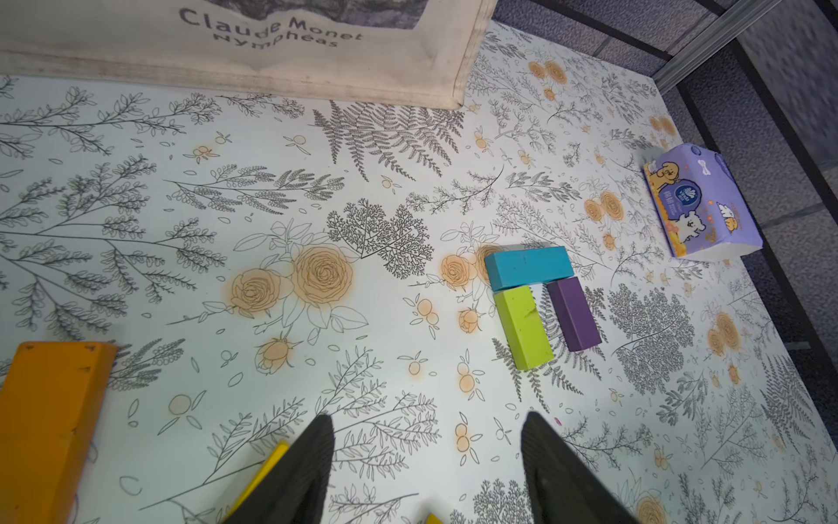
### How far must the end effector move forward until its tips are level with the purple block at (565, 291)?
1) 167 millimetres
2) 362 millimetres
1)

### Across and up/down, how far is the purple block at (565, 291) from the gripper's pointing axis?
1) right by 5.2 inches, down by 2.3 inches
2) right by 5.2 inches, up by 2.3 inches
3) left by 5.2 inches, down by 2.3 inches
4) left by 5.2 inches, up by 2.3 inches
1)

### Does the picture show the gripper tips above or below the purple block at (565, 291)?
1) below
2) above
1)

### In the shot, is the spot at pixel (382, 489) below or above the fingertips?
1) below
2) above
1)

